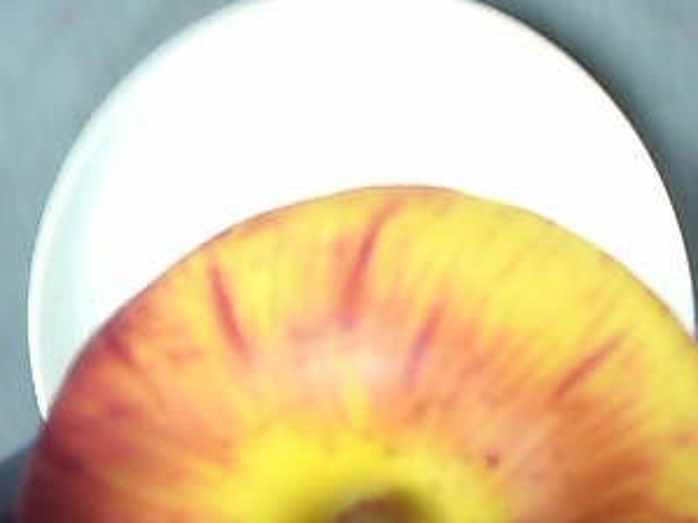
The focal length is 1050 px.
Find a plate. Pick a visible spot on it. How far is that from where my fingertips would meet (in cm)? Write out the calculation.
Where the fingertips would meet: pixel (388, 424), depth ≈ 13.4 cm
Plate: pixel (327, 110), depth ≈ 34.8 cm
Ahead = object depth - fingertip depth = 34.8 - 13.4 = 21.4 cm
Right of the fingertips ≈ -2.0 cm
Down from the fingertips ≈ -6.2 cm
Distance = √(ahead² + right² + down²) = √(21.4² + (-2.0)² + (-6.2)²) = 22.4 cm
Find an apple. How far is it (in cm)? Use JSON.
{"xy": [384, 507], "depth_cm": 8.7}
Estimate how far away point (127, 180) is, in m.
0.339
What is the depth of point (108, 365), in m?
0.091
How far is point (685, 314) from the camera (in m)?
0.316
